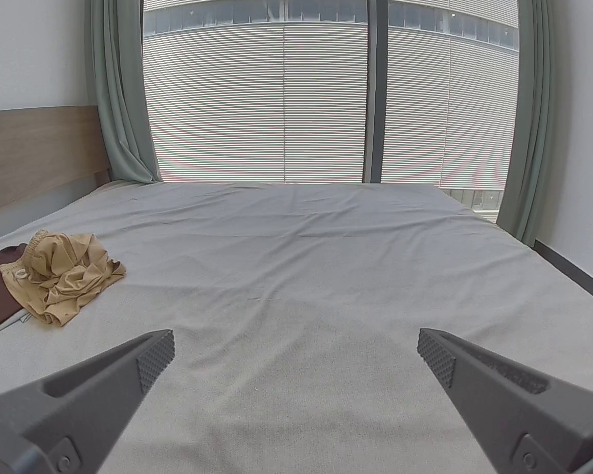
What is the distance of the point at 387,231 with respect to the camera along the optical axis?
85.3 cm

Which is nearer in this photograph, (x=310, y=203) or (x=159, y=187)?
(x=310, y=203)

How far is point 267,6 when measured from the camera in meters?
1.138

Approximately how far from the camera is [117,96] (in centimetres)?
114.9

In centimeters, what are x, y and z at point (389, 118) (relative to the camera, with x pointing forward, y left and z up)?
(132.6, -52.2, 64.4)

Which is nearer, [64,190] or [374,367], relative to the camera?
[374,367]

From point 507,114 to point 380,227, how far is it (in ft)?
4.327

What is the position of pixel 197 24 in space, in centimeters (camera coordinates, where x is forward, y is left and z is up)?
(115.3, 57.1, 118.5)

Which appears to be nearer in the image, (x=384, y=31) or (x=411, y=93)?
(x=384, y=31)

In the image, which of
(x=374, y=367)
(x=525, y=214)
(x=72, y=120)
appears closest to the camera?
(x=374, y=367)

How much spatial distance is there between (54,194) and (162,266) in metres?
0.941

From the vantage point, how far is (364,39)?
1.237m

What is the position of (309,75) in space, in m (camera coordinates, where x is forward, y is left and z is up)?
(1.322, -0.073, 0.906)

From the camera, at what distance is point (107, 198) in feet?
3.654

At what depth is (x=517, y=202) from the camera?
134.9cm

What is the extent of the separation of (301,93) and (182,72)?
0.713m

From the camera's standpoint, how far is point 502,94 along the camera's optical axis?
1.225 meters

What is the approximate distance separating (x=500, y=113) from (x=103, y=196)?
2320 mm

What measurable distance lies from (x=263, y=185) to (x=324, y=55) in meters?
0.826

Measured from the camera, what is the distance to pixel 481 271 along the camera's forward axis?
611 mm

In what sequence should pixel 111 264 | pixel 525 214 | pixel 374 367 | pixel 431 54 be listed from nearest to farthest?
1. pixel 374 367
2. pixel 111 264
3. pixel 431 54
4. pixel 525 214

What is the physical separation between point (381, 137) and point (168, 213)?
114.0cm

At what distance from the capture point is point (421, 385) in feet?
1.143
